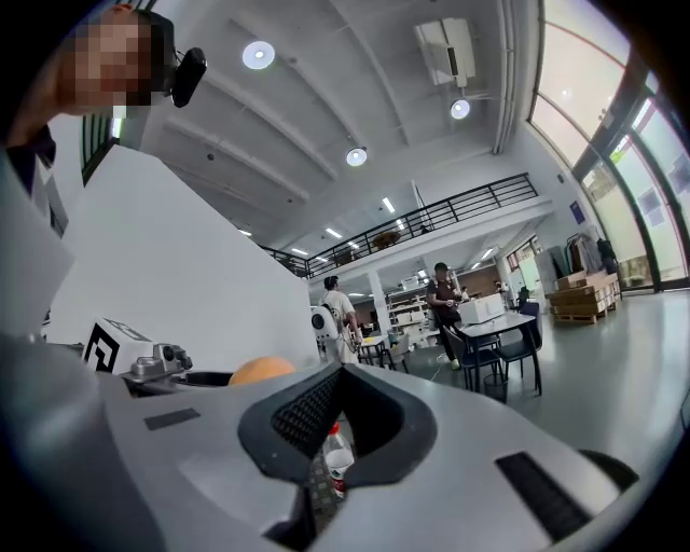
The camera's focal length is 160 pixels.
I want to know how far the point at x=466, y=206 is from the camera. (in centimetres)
roughly 323.3 cm
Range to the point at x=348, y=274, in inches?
roughly 178.6 in
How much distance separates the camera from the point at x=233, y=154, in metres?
roughly 3.221 m
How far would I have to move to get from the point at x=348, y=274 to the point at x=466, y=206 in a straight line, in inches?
roughly 139.4 in
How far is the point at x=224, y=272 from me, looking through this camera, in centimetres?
roughly 178.2 cm
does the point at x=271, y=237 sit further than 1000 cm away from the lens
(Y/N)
N
